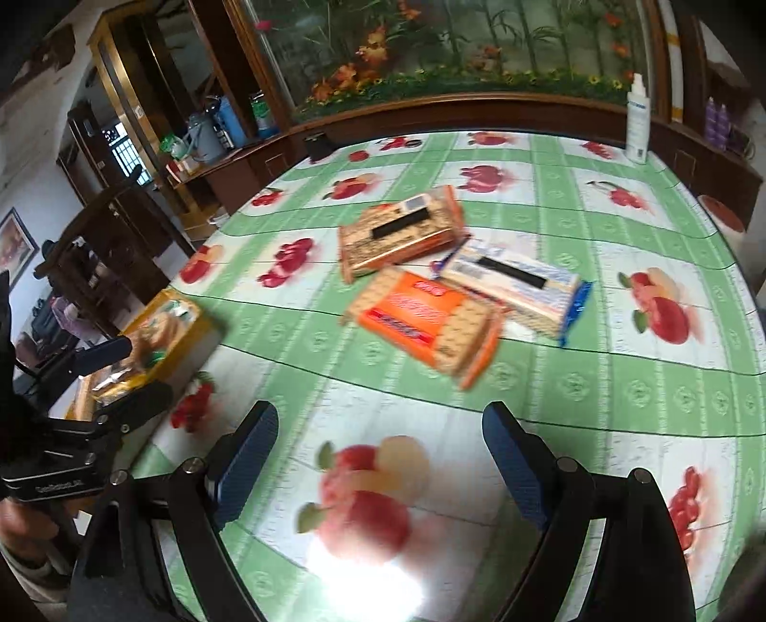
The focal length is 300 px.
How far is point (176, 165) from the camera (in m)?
1.41
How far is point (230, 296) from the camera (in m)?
0.33
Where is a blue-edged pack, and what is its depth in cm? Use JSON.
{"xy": [516, 288], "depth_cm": 19.5}
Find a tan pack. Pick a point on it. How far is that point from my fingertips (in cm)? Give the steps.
Where the fingertips would meet: at (382, 404), depth ~ 12.9 cm
Tan pack: at (399, 232), depth ~ 25.5 cm
Forward = object depth - fingertip depth = 25.5 - 12.9 = 12.6 cm
Right of the fingertips ~ 1.7 cm
Down from the fingertips ~ -11.8 cm
Distance = sqrt(forward**2 + right**2 + down**2) = sqrt(12.6**2 + 1.7**2 + (-11.8)**2) = 17.3 cm
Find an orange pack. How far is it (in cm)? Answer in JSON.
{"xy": [423, 323], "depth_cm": 19.9}
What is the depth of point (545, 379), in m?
0.17
